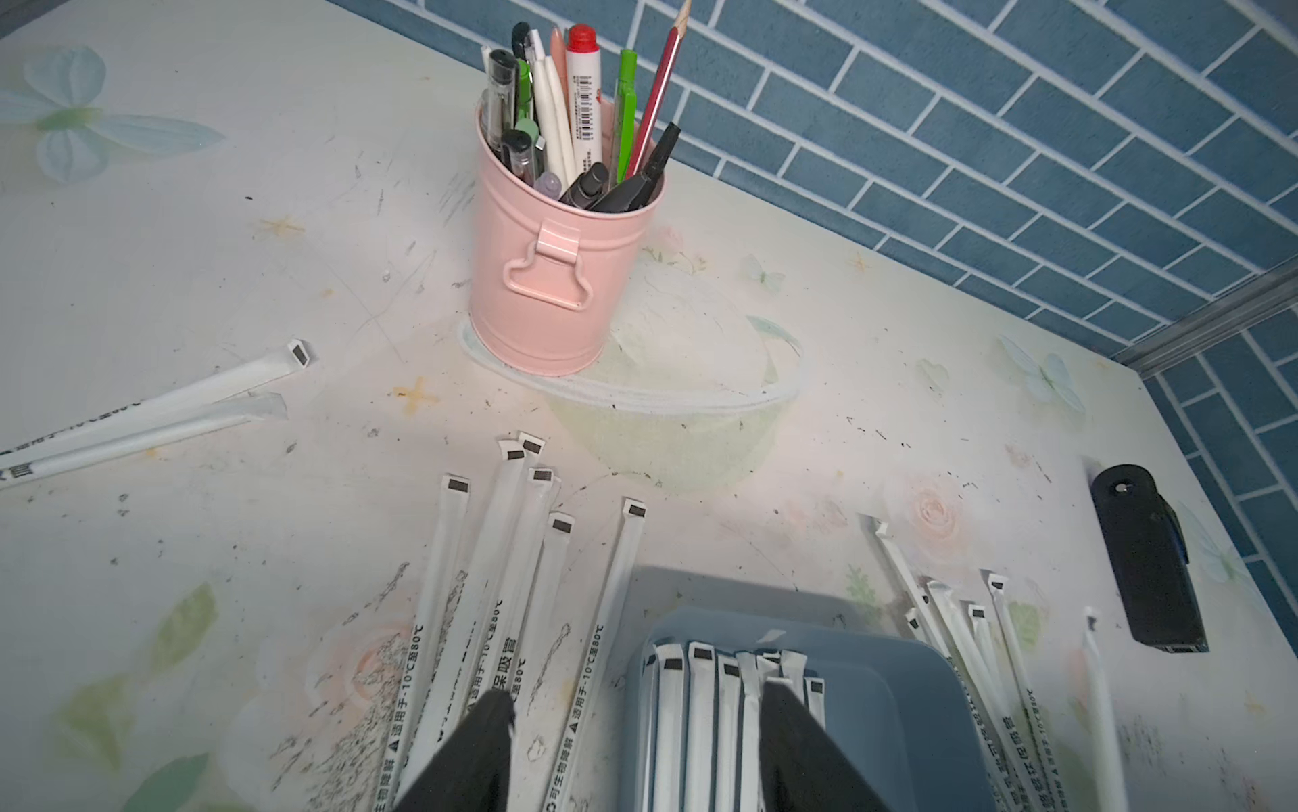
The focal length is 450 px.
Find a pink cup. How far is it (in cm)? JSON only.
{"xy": [551, 255], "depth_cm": 21.1}
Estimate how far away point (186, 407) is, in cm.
21.6
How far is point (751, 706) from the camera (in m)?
0.233
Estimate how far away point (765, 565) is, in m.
0.286
